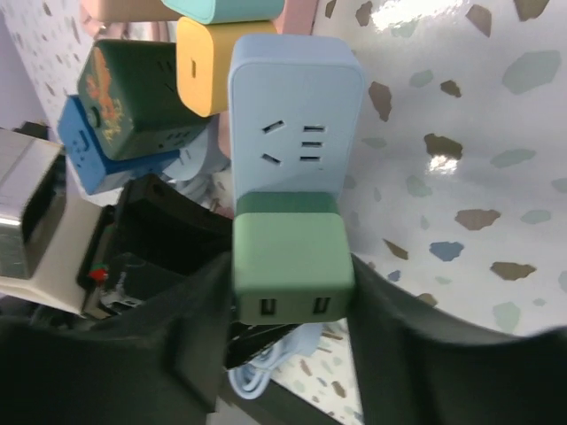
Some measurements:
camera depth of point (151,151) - 234 mm
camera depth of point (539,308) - 169 mm
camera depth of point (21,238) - 114 mm
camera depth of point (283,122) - 116 mm
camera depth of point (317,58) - 102 mm
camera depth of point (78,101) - 230 mm
